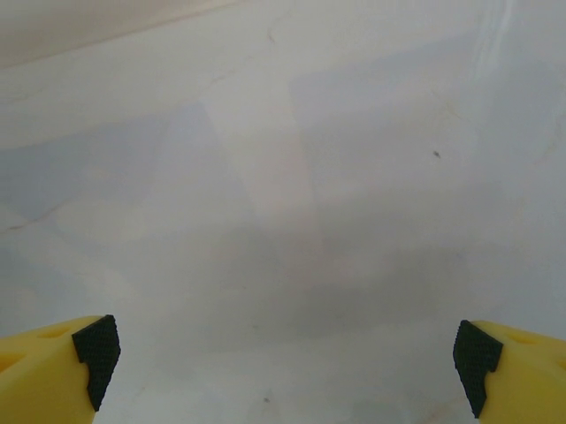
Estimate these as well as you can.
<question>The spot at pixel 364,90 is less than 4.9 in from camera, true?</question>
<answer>No</answer>
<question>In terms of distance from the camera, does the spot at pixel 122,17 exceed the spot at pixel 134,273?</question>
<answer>Yes</answer>
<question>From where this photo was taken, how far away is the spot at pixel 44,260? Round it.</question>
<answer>9 in</answer>
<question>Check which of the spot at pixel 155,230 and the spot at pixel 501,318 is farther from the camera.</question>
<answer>The spot at pixel 155,230</answer>
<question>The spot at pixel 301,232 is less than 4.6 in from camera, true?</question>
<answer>No</answer>
